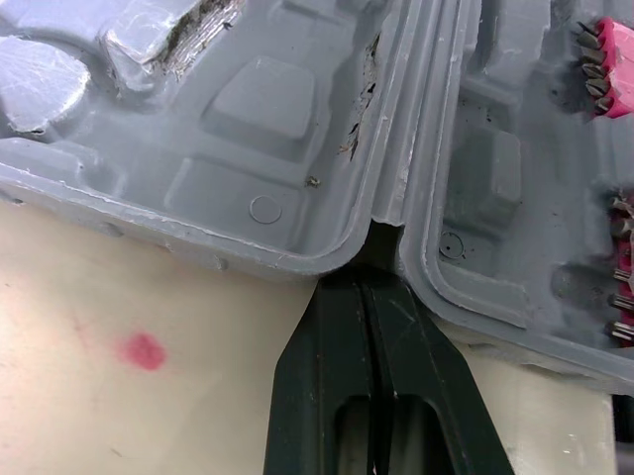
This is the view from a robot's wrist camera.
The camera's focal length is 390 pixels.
depth of point x=19, y=184
A. 79 millimetres
B. 114 millimetres
C. 55 millimetres
A
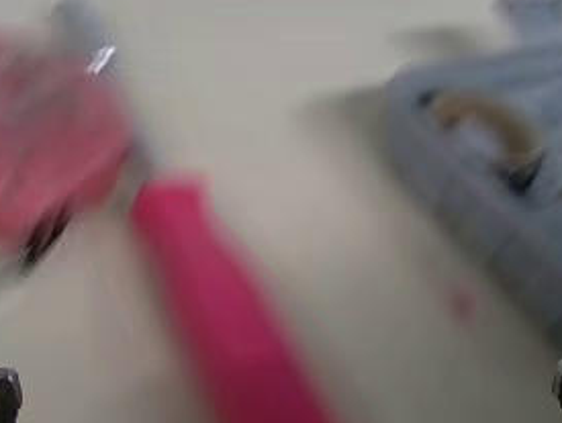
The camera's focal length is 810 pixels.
depth of point x=409, y=309
A. 417 millimetres
B. 210 millimetres
B
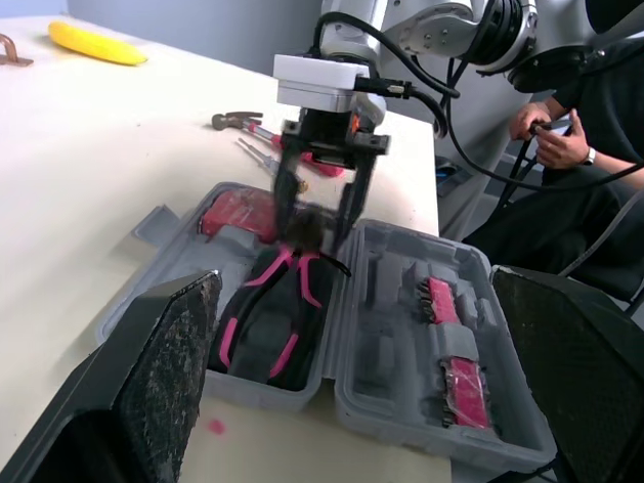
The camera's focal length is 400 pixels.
depth of point x=484, y=341
A. 105 millimetres
B. 166 millimetres
C. 261 millimetres
C
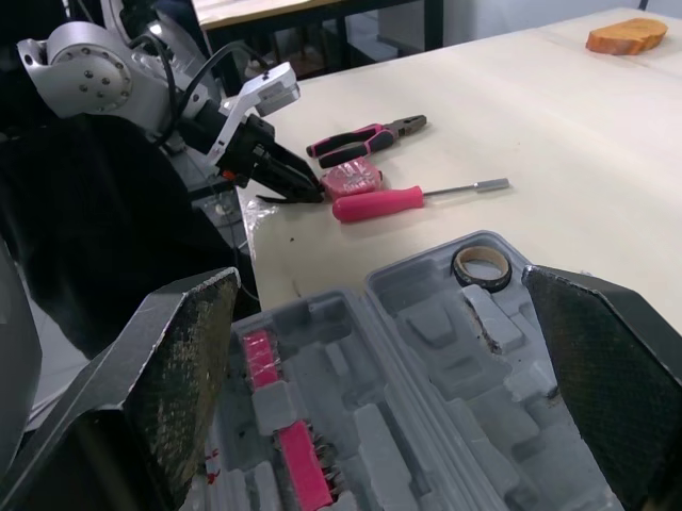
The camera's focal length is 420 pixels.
depth of point x=308, y=316
A. 509 millimetres
B. 300 millimetres
C. 177 millimetres
B
